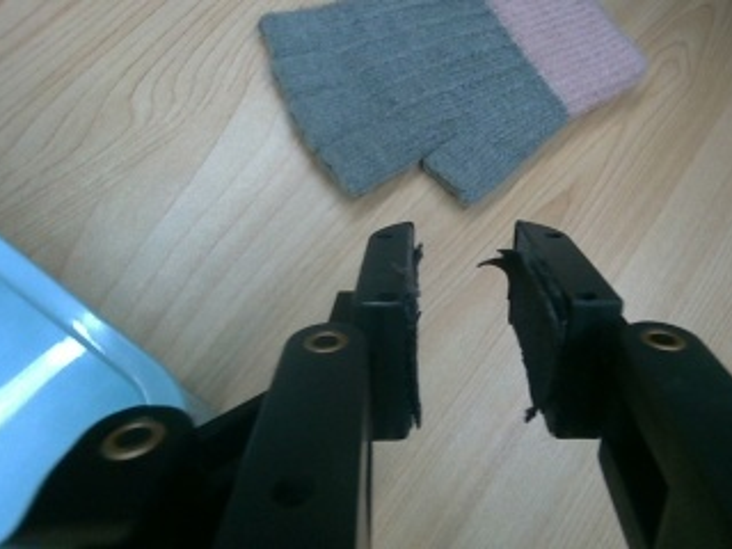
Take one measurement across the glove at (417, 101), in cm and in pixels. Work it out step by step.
Physical span: about 13.7 cm
Opposite edges: (287, 101), (602, 101)
Apparent span = 602 - 287 = 315 px
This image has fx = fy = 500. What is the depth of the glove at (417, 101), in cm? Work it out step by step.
Depth = focal length * physical span / apparent span = 500 * 13.7 / 315 = 21.7 cm
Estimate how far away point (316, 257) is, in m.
0.191
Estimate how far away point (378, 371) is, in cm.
8.6
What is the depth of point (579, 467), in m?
0.186
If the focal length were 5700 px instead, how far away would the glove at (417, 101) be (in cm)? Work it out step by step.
Depth = focal length * physical span / apparent span = 5700 * 13.7 / 315 = 247.9 cm
